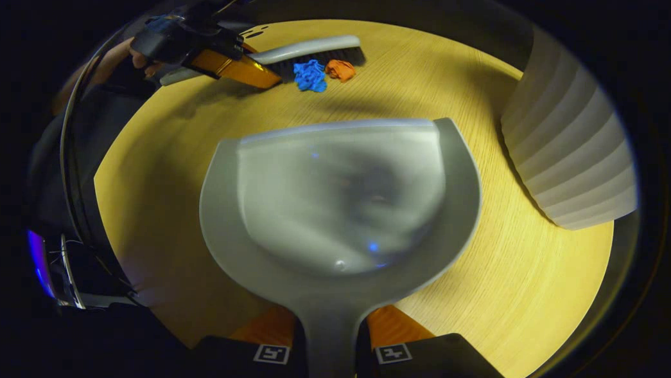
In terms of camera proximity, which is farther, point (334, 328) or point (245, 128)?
point (245, 128)

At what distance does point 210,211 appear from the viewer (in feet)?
0.458

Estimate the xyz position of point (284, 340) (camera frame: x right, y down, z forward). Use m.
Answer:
(-0.025, 0.083, 0.072)

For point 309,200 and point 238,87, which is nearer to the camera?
point 309,200

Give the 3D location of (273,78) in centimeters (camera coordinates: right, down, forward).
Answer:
(-7.5, -15.6, 21.1)

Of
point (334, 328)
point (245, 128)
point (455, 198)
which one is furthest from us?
point (245, 128)

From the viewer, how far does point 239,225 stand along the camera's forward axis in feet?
0.518

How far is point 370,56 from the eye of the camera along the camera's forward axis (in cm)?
22.9

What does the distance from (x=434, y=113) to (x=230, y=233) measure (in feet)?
0.735

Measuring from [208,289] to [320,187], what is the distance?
0.501 ft

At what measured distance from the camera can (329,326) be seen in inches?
3.41

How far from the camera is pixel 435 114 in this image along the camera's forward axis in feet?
0.578

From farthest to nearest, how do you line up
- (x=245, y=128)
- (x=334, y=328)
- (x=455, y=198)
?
1. (x=245, y=128)
2. (x=455, y=198)
3. (x=334, y=328)

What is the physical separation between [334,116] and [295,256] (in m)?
0.149

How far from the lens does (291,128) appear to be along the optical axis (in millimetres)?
175

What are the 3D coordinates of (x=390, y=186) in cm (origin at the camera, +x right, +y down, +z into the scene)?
(4.3, -0.3, 15.7)

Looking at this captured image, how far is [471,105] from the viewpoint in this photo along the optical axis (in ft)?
0.580

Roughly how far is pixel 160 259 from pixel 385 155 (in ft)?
0.897

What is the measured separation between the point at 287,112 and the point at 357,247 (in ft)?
0.548

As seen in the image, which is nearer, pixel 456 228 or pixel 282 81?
pixel 456 228

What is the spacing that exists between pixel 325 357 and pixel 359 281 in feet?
0.220

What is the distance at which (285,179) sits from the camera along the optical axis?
17.1 cm

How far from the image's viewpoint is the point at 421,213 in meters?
0.146
